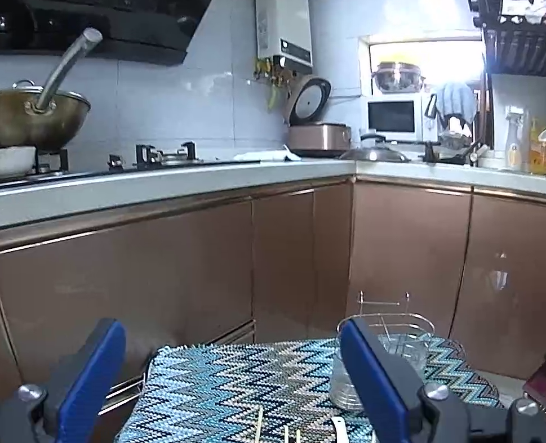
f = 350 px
1. Distance of the spot at (80,142) from the lens?
0.960m
2. For the log: distance between the spot at (241,182) and the spot at (80,142)?
0.602m
3. How far is the spot at (374,104) away from the spot at (254,97)?
0.629m
4. Tell me the distance between the camera and the spot at (234,329).
0.804m
5. The spot at (374,104) or the spot at (50,362): which one is farther away from the camera?
the spot at (374,104)
